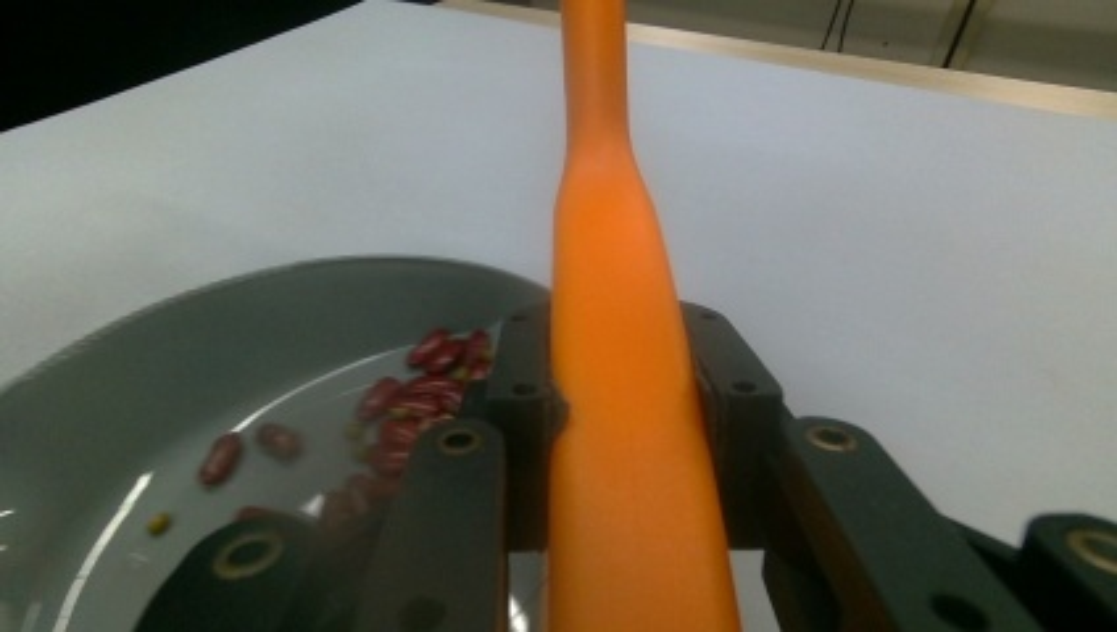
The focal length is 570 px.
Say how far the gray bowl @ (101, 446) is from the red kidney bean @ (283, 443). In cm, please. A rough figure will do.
around 4 centimetres
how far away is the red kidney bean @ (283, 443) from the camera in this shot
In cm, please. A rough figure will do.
around 16 centimetres
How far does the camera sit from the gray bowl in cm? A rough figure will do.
around 15 centimetres
